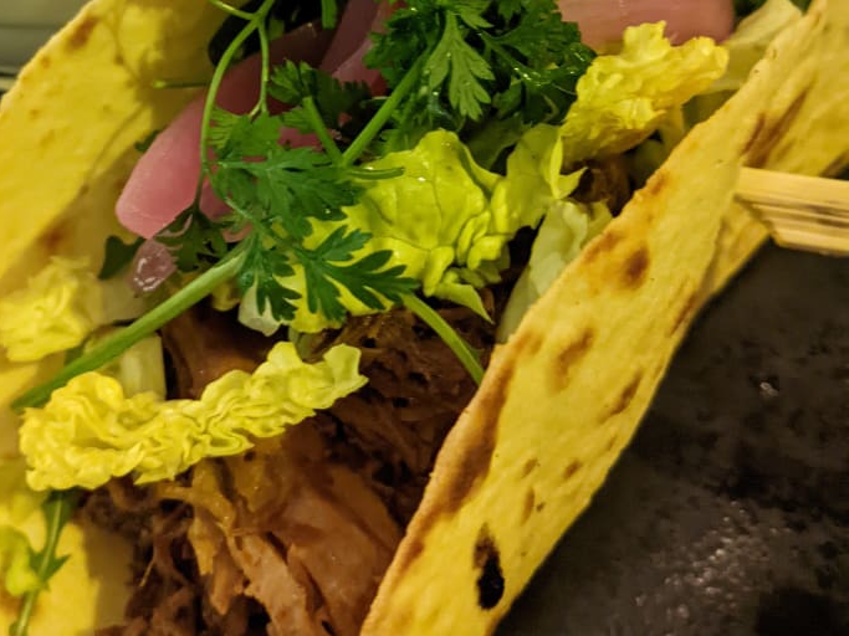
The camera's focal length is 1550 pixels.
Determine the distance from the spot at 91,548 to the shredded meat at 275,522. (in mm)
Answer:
31
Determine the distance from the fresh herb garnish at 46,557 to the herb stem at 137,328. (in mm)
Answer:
36
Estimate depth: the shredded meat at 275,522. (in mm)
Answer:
202
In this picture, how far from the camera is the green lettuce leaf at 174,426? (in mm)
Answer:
197
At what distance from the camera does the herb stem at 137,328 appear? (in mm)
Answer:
203
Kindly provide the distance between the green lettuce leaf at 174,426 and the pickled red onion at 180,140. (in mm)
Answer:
39
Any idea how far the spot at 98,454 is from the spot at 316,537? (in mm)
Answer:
30
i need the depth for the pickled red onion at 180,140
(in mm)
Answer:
211
